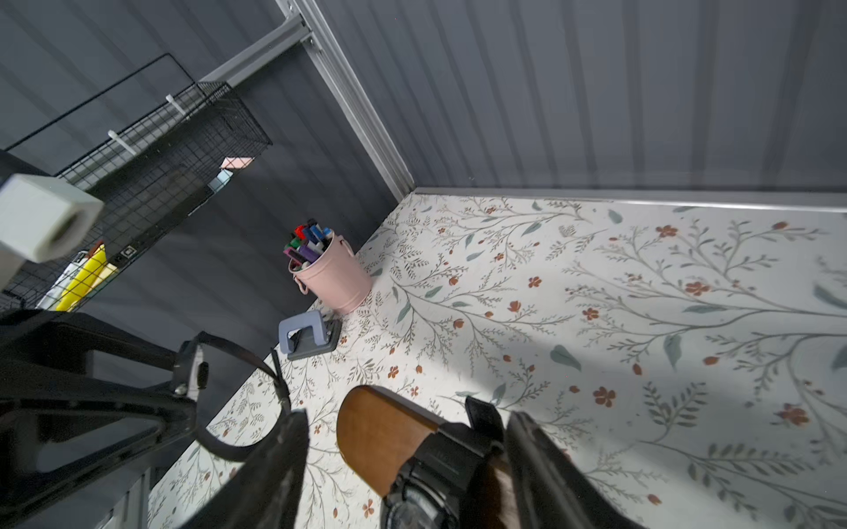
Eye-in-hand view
[request] How should the pink cup at [336, 278] be displaced, using the camera's left/right, up/down and forward/back directions, so that it sits where the black watch at [428, 500] is? In millimeters, please.
[reply] right: 129 millimeters; down: 66 millimeters; back: 363 millimeters
[request] In comparison to the grey hole punch, how is the black watch placed relative to the camera: farther or closer?
[reply] closer
